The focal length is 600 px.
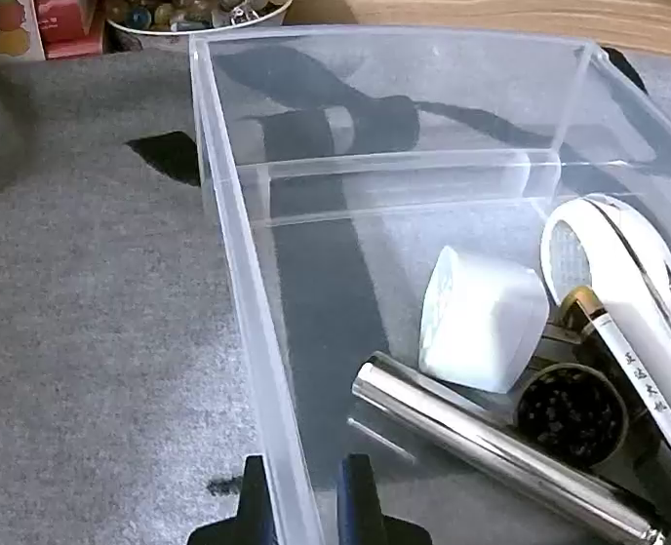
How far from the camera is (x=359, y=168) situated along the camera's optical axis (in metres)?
0.24

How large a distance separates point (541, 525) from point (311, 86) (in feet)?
0.54

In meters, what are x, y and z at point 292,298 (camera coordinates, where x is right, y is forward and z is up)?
(-0.015, 0.212, -0.009)

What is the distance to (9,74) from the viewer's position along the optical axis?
257 millimetres

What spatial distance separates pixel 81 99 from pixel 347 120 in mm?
138

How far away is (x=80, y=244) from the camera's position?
222 millimetres

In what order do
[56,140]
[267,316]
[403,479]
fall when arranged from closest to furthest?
[267,316], [403,479], [56,140]

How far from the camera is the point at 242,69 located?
19.8 cm

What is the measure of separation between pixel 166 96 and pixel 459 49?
0.479ft

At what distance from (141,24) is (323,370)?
21.5 cm

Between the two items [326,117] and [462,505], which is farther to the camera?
[326,117]

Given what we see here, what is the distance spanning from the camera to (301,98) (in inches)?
8.37

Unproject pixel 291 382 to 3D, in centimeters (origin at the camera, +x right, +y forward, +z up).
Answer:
(-1.4, 18.8, -3.5)

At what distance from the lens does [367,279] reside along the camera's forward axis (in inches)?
8.72

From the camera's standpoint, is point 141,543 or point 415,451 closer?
point 141,543

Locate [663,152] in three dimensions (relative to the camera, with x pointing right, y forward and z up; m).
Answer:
(0.120, 0.194, 0.046)

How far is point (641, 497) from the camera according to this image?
0.479 ft

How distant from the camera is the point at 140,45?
0.29 metres

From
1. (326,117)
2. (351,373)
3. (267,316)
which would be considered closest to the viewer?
(267,316)

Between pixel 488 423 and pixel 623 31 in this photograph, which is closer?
pixel 488 423

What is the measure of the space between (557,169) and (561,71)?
0.05 metres

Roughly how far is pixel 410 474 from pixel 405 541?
8.0cm

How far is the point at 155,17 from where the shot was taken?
29.2cm
